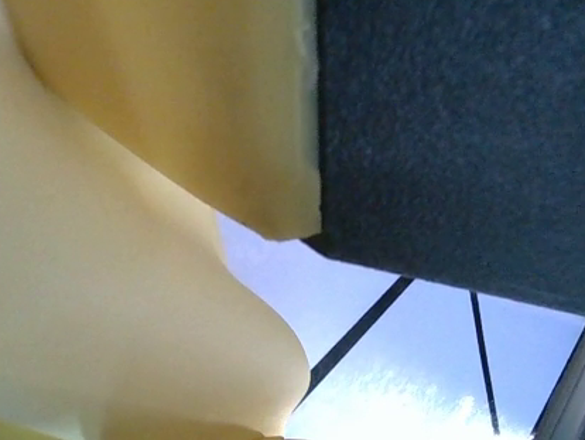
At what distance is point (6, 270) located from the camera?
62 millimetres

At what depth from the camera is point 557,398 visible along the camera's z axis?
0.22 m

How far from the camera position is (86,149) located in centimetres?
7.0

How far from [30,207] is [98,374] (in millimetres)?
23

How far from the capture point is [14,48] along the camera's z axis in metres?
0.06

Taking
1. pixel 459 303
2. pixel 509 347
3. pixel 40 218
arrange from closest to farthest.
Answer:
pixel 40 218
pixel 459 303
pixel 509 347

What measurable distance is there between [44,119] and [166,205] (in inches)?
0.79

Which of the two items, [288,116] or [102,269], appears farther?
[102,269]

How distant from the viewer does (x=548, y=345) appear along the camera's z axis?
211 mm

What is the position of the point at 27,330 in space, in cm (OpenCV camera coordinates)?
(-3.1, 1.3, 6.4)

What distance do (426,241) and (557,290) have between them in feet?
0.05

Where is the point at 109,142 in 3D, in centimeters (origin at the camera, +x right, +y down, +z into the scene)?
(-2.4, -1.0, 7.2)

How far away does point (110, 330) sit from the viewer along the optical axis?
72mm

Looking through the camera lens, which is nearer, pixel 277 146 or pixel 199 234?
pixel 277 146

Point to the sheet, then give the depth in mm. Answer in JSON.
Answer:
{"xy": [31, 205], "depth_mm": 65}

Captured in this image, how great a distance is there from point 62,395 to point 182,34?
47mm

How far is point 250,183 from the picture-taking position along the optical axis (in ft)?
0.16

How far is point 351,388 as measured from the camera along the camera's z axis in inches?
4.51
